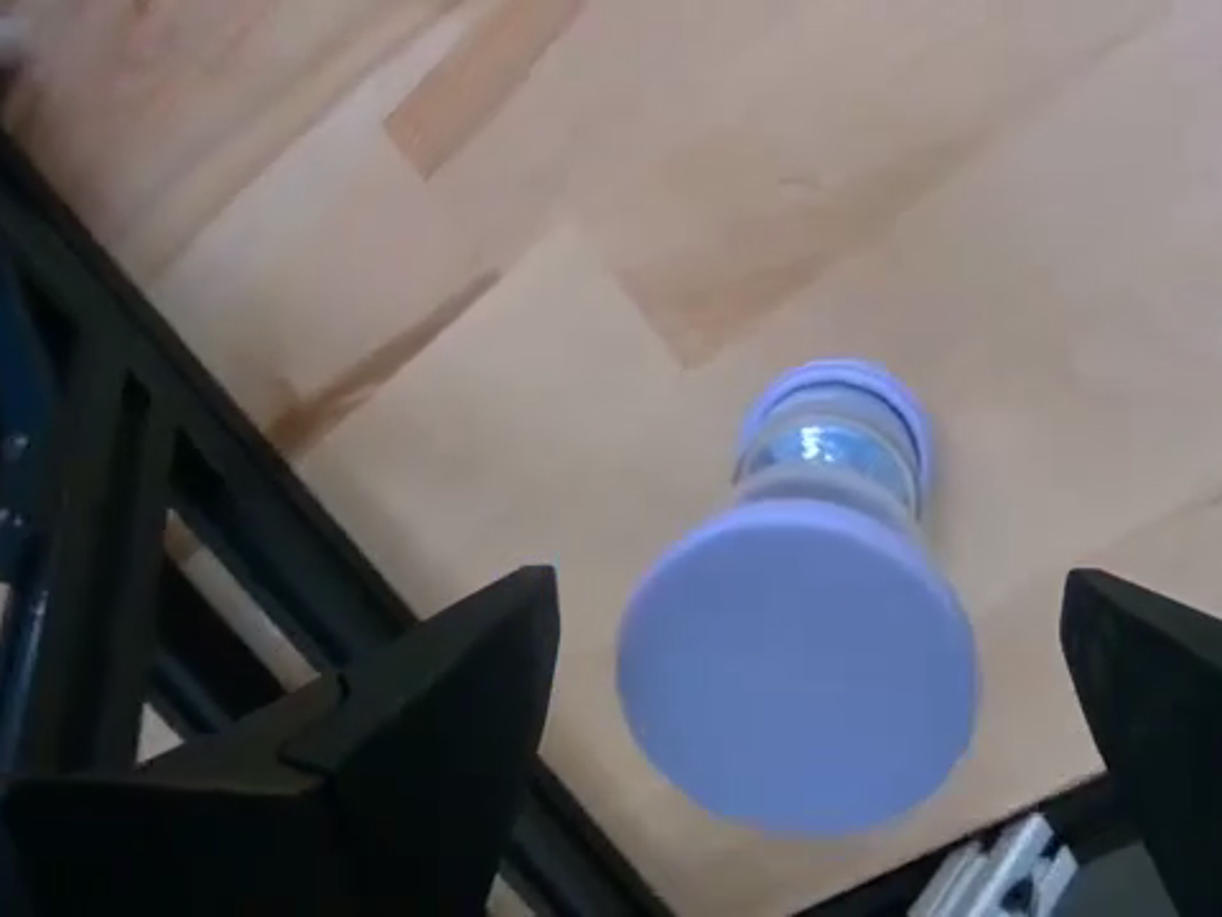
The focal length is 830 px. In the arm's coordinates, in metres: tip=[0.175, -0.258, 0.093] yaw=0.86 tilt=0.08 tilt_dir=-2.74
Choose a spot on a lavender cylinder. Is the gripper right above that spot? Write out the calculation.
Lavender cylinder: at (805, 625)
Spot straight below the gripper: (805, 609)
Gap right in the picture ≈ 0.000 m
Gap up in the picture ≈ 0.005 m
Picture right, in the arm's axes = (cos(yaw), sin(yaw)) = (cos(0.86), sin(0.86)) = (0.652, 0.758)
Picture up, in the arm's axes = (-sin(yaw), cos(yaw)) = (-0.758, 0.652)
Move = gap right × picture right + gap up × picture up = 0.000 × (0.652, 0.758) + 0.005 × (-0.758, 0.652) = (-0.004, 0.003) m
Target = tip + move = (0.175, -0.258) + (-0.004, 0.003) = (0.171, -0.255) m
Length of the move = √((-0.004)² + 0.003²) = 0.005 m
Lined up (within 0.02 m)? 0.005 < 0.02, so yes
